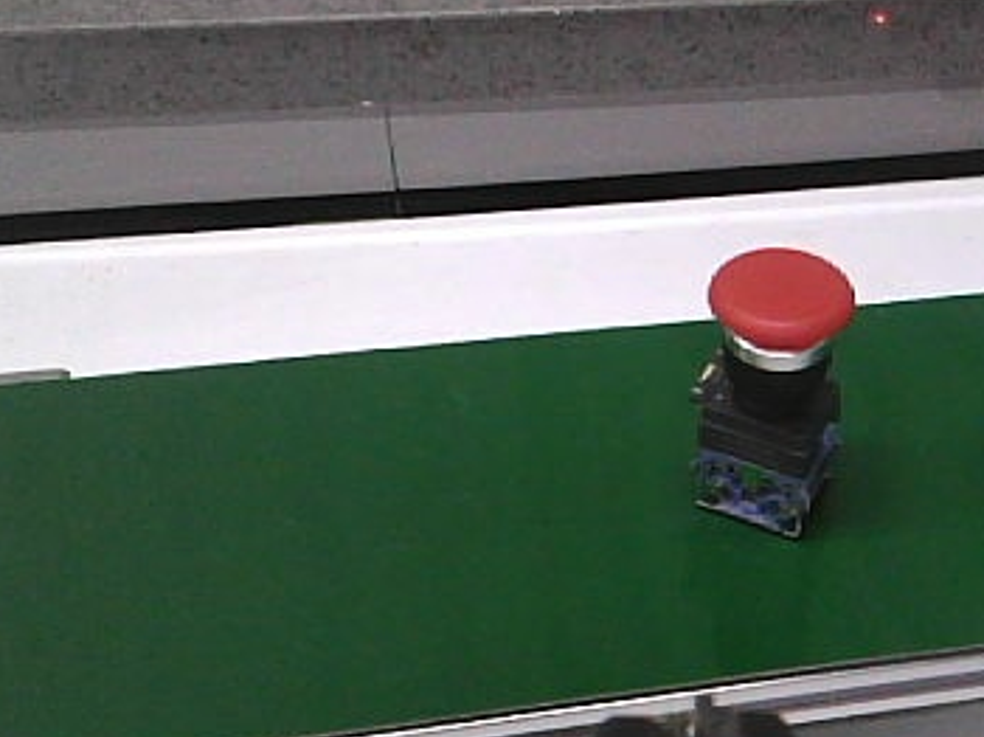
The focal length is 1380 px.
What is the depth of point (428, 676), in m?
0.353
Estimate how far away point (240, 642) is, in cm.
35.9
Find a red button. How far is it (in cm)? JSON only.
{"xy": [780, 299], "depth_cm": 33.5}
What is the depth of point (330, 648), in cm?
35.9
